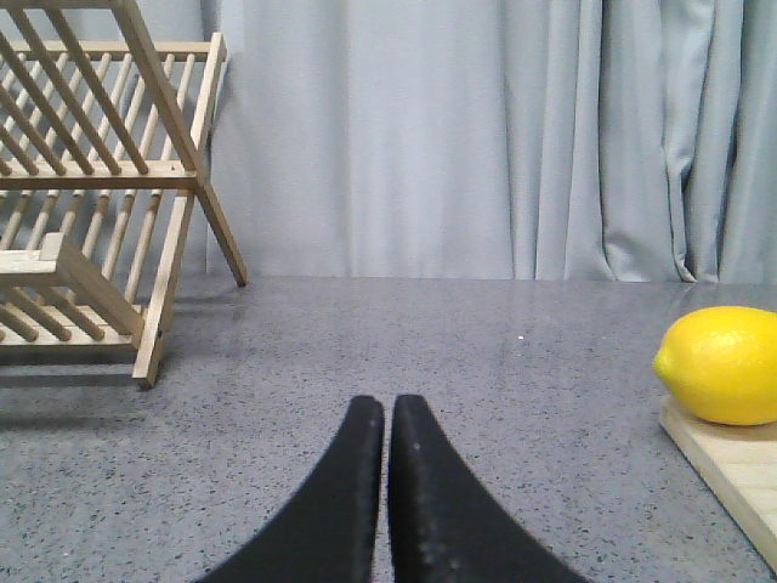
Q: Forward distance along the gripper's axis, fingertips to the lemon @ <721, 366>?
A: roughly 0.17 m
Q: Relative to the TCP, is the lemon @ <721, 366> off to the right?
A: yes
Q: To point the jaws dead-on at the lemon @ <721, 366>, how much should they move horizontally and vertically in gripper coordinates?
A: 0.17 m right, 0.09 m down
